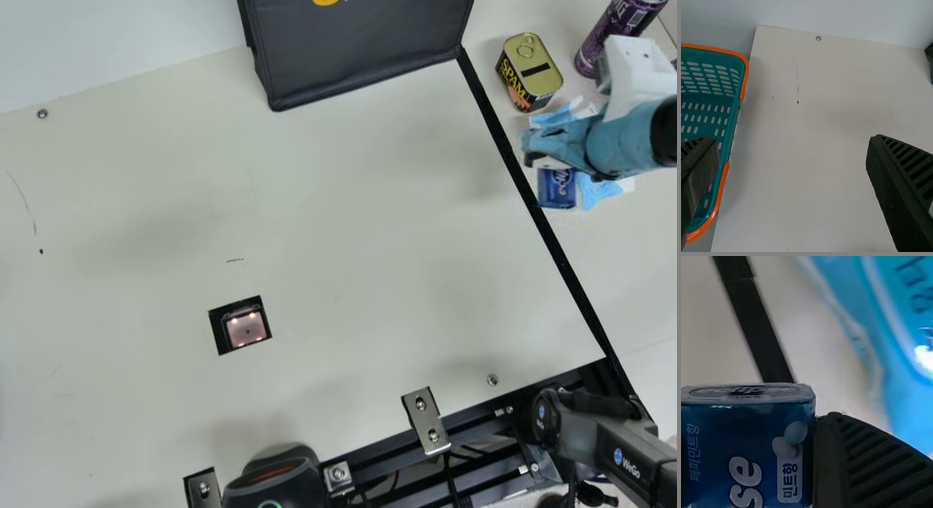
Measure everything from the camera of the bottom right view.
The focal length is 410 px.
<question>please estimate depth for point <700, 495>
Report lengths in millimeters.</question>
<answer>107 millimeters</answer>
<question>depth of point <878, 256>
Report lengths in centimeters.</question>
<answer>17.7 centimeters</answer>
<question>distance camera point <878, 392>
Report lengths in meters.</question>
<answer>0.198 meters</answer>
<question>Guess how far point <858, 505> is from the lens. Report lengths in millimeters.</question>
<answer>80 millimeters</answer>
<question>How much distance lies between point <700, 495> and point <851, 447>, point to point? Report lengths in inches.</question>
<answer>1.6 inches</answer>
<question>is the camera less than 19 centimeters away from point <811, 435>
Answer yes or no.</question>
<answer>yes</answer>
